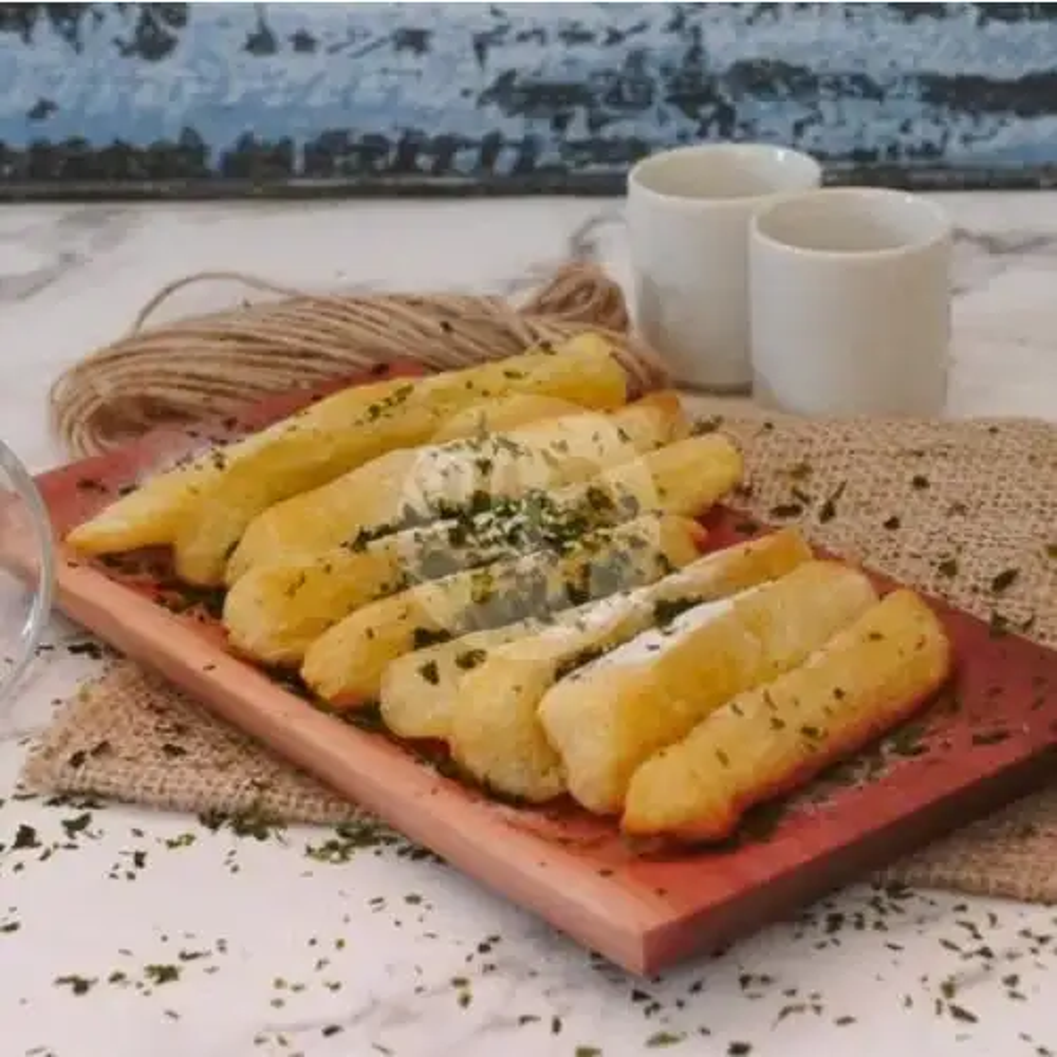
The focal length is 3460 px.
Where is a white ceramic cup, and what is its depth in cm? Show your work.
Pixel: (702, 252)
Opposite edges: (681, 383), (721, 144)
Size in the image = sqrt((721 - 681)^2 + (383 - 144)^2) = 242 px
True size: about 7.2 cm
Depth = focal length * true size / size in the image = 3460 * 7.2 / 242 = 102.9 cm
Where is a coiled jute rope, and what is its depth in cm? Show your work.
Pixel: (318, 347)
Opposite edges: (56, 385), (622, 305)
Size in the image = sqrt((622 - 56)^2 + (385 - 305)^2) = 572 px
True size: about 16.7 cm
Depth = focal length * true size / size in the image = 3460 * 16.7 / 572 = 101.0 cm
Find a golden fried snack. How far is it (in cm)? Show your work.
Pixel: (339, 444)
Opposite edges: (68, 542), (609, 347)
Size in the image = sqrt((609 - 68)^2 + (542 - 347)^2) = 575 px
True size: about 15.3 cm
Depth = focal length * true size / size in the image = 3460 * 15.3 / 575 = 92.1 cm
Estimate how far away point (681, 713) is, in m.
0.795
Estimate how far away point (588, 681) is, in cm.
79.4
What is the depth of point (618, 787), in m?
0.784
